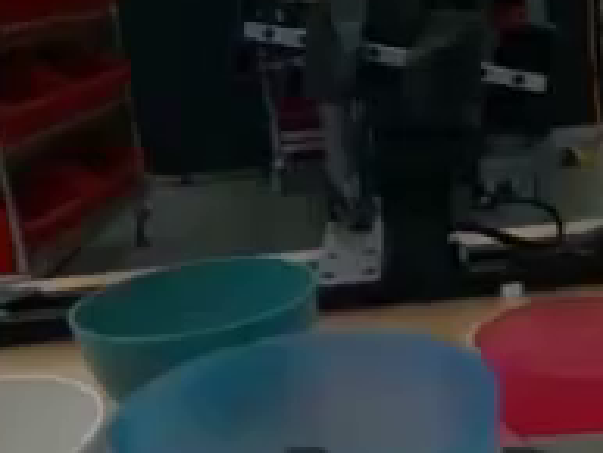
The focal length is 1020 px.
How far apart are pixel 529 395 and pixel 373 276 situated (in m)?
0.26

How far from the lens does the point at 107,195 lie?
3609 millimetres

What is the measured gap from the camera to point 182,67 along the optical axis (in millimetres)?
4286

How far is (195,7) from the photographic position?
166.77 inches

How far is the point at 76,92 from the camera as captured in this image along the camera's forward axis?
3502mm

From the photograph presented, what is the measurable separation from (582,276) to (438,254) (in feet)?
0.36

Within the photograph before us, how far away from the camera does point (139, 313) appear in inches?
25.87

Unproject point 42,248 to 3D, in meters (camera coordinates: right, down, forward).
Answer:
(-0.809, 0.074, 3.206)

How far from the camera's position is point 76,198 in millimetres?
3415

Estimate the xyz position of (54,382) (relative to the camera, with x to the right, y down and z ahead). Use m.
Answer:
(-0.121, 0.077, 0.496)

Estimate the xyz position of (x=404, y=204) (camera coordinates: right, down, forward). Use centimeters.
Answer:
(7.6, -1.5, 74.4)

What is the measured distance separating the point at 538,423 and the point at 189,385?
19.0cm

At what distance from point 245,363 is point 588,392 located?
182 mm

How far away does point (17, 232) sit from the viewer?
3.07 meters

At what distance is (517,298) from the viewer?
74.2cm

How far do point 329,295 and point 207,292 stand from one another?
12.2cm

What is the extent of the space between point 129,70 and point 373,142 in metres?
3.46

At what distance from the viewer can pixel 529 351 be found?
57.5cm
